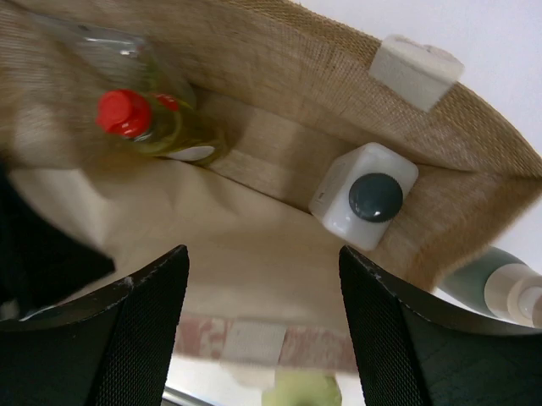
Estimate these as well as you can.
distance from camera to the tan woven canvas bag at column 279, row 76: 276 mm
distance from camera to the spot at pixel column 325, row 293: 241 mm
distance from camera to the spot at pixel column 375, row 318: 98 mm
